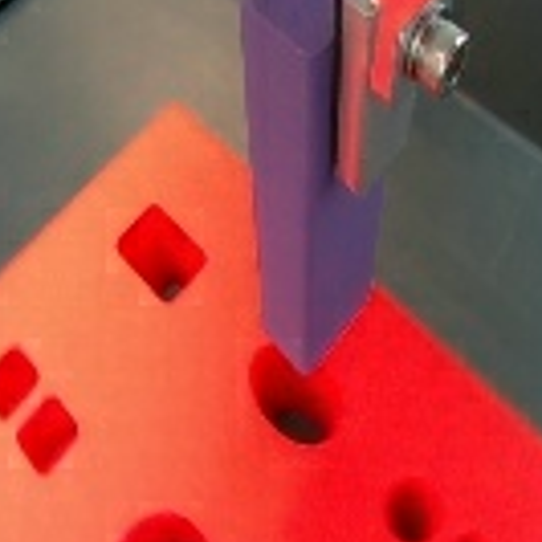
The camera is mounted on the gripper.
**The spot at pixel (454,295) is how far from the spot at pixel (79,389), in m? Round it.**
~0.18 m

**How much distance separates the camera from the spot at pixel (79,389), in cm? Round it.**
~25 cm

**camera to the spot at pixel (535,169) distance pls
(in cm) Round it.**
~34 cm

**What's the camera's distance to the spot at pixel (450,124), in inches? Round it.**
~14 in

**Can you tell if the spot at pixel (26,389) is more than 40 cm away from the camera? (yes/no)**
no

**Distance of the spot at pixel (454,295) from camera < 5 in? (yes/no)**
no

